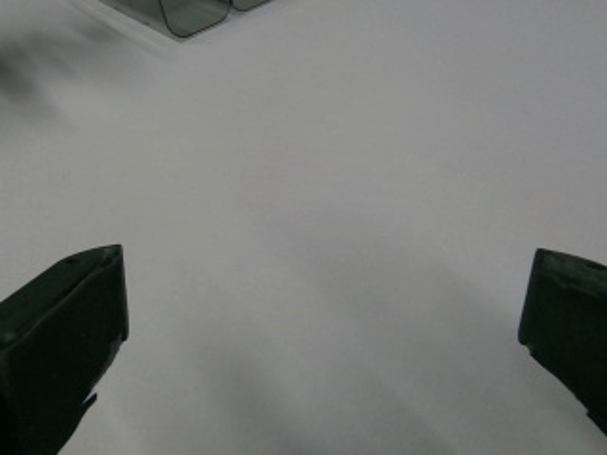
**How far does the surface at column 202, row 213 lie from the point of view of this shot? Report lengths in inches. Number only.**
7.7

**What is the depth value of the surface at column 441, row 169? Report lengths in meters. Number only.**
0.200

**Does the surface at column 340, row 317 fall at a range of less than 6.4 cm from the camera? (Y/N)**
N

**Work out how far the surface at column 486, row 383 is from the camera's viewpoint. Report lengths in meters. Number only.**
0.136

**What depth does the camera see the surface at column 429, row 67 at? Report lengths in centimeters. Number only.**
25.9

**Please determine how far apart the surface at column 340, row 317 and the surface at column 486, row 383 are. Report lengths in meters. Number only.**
0.052

